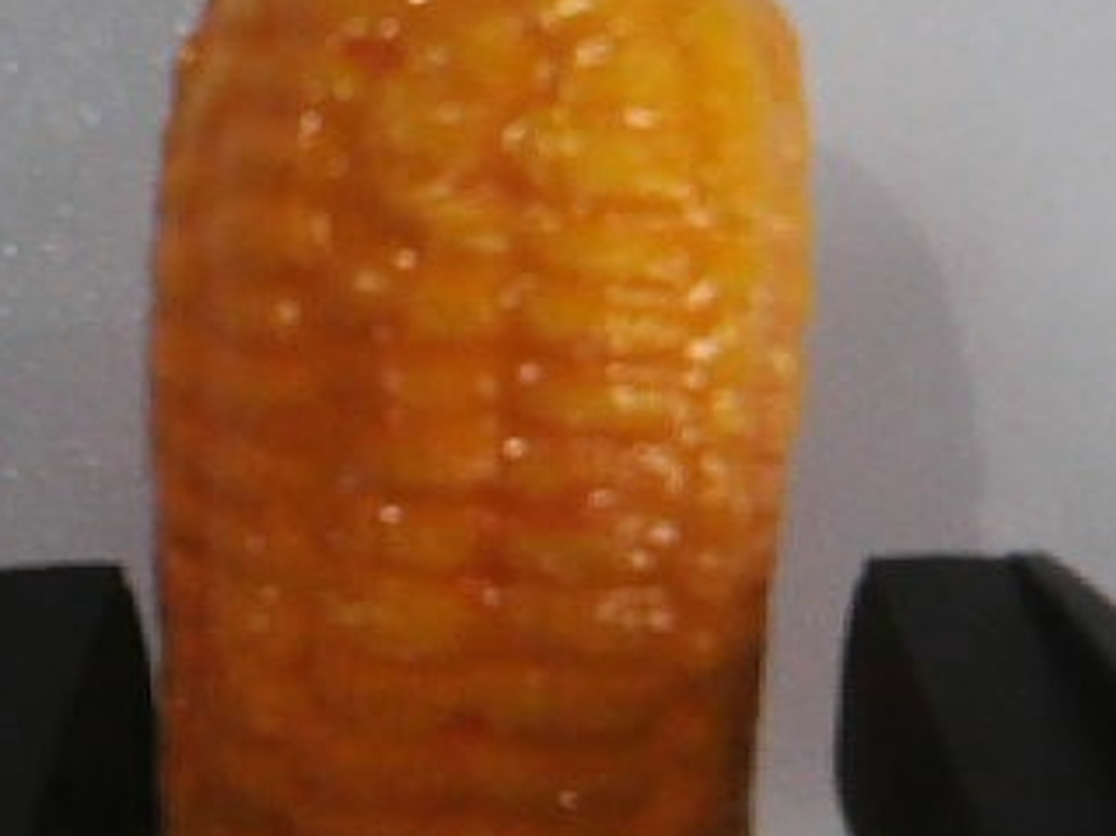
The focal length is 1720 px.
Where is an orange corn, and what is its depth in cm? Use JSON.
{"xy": [474, 550], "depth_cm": 9.6}
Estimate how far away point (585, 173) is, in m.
0.095
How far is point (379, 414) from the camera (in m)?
0.096
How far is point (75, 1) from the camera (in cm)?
14.8
